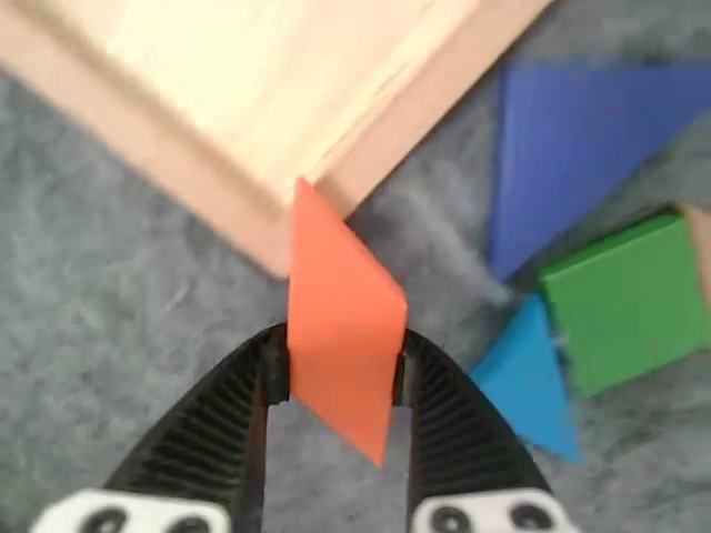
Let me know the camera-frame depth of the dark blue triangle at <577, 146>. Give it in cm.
That's 10.8 centimeters.
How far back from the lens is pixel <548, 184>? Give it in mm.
That's 110 millimeters.
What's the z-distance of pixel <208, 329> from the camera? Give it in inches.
4.9 inches, roughly.
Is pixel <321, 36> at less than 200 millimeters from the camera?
yes
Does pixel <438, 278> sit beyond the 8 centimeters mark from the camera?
yes
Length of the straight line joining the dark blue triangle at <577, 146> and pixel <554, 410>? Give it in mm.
approx 64 millimeters
